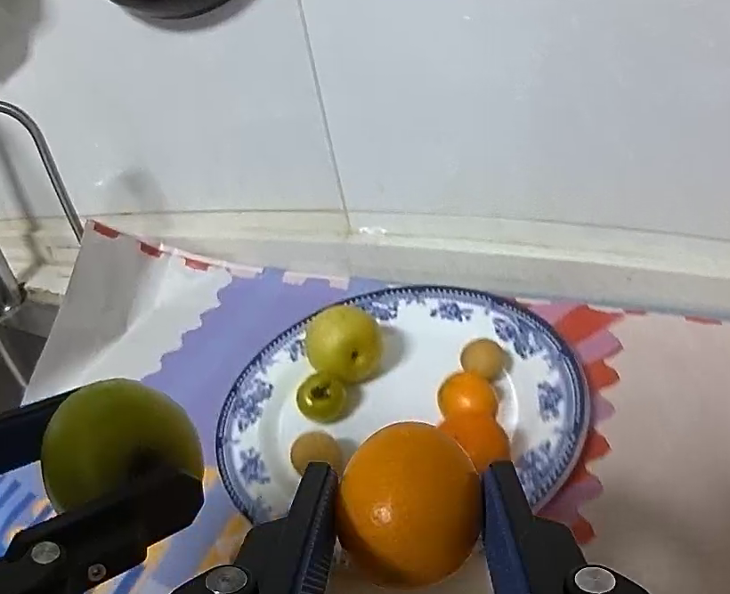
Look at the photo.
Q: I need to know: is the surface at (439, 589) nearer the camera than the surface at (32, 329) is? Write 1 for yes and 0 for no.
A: 1
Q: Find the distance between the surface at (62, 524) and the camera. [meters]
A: 0.099
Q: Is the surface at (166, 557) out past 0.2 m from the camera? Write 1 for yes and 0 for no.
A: 1
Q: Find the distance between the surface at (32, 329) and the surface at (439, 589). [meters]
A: 0.548
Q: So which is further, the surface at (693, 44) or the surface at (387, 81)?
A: surface at (387, 81)
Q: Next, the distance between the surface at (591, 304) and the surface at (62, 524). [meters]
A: 0.337
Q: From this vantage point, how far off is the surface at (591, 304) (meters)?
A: 0.350
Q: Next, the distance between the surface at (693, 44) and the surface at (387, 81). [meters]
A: 0.193
